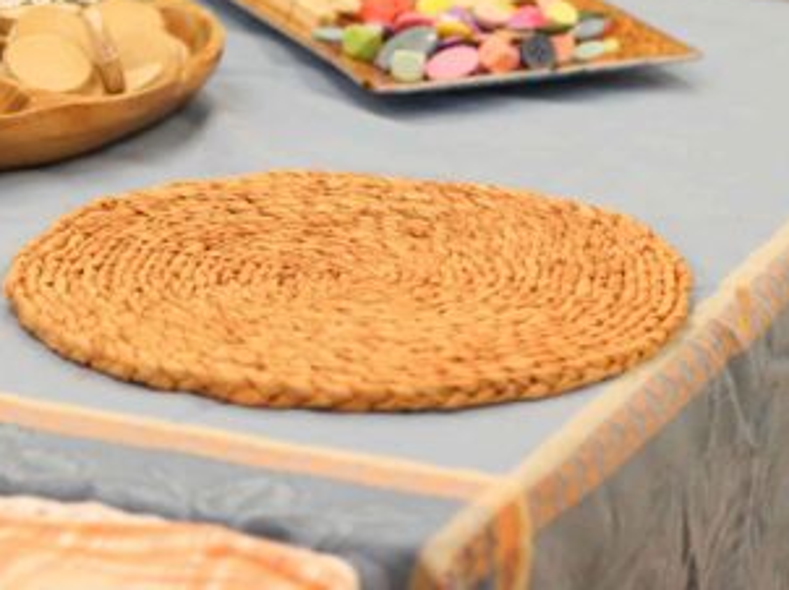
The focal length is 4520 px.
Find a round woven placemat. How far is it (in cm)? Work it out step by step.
Pixel: (351, 293)
Opposite edges: (6, 283), (685, 298)
Apparent size = sqrt((685 - 6)^2 + (298 - 283)^2) = 679 px
Actual size ≈ 34.9 cm
Distance from the camera = focal length * actual size / apparent size = 4520 * 34.9 / 679 = 232.3 cm
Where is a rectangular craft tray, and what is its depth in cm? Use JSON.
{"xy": [406, 90], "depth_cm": 259.2}
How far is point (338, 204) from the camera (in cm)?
243.3
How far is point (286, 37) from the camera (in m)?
2.728
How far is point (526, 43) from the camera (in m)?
2.652
